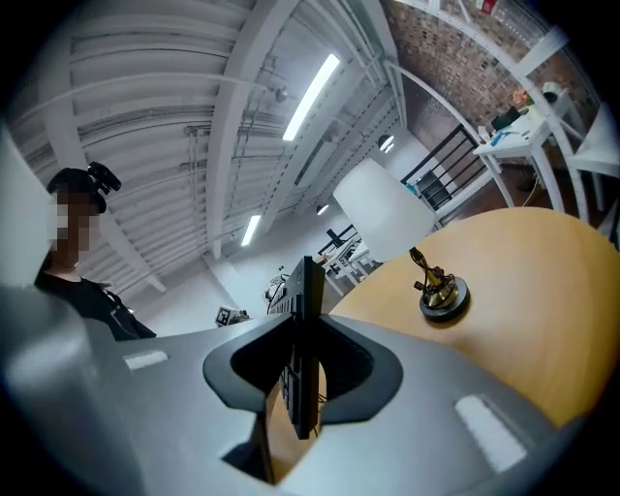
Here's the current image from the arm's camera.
<question>what depth is pixel column 228, row 234 at</question>
<answer>Around 3.07m.</answer>
<question>How far is pixel column 257, row 136 from where the picture was taken?</question>
<answer>Looks like 1.93m.</answer>
<question>Could you check which is nearer to the camera, pixel column 292, row 160 or pixel column 263, row 234?</question>
<answer>That's pixel column 292, row 160.</answer>
<question>the depth at pixel column 297, row 142?</question>
<answer>It's about 2.70m away.</answer>
<question>What distance separates pixel column 189, row 243 from the camera?</question>
<answer>Around 2.68m.</answer>
<question>What is the depth value of pixel column 194, row 265?</question>
<answer>Pixel column 194, row 265 sits about 3.20m away.</answer>
<question>Quick check: how far is pixel column 292, row 160 from pixel column 263, row 234?</question>
<answer>Roughly 2.62m.</answer>
